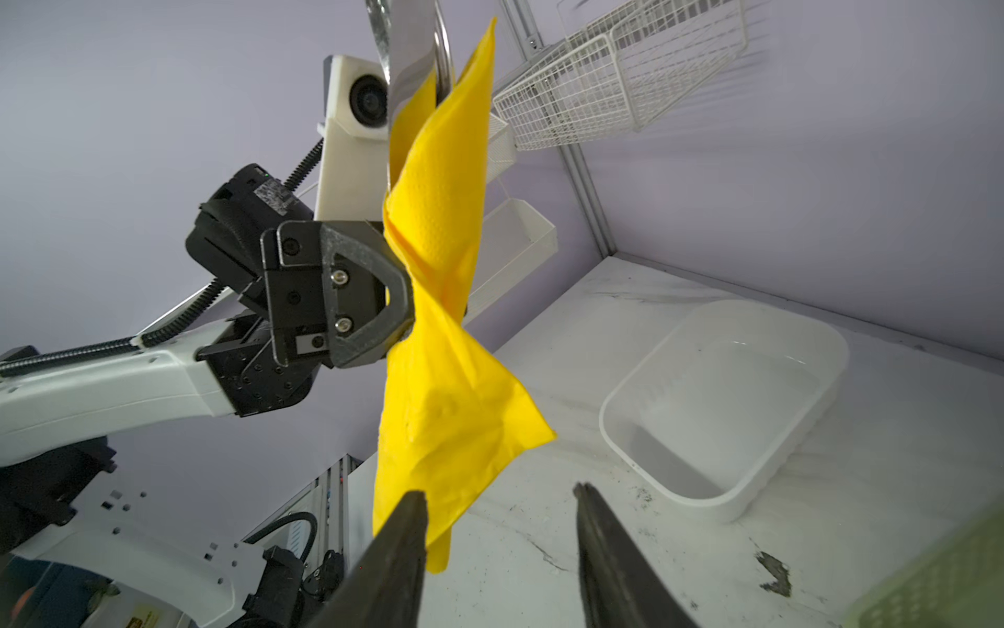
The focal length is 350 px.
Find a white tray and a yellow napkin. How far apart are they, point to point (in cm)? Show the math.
White tray: pixel (712, 411), depth ≈ 42.8 cm
Yellow napkin: pixel (461, 419), depth ≈ 11.6 cm
Difference across the image ≈ 28.8 cm
Depth difference = 42.8 − 11.6 = 31.2 cm
Total distance = √(difference across the image² + depth difference²) = √(28.8² + 31.2²) = 42.5 cm
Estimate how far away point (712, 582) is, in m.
0.320
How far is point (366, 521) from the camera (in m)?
0.589
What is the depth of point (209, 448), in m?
0.656
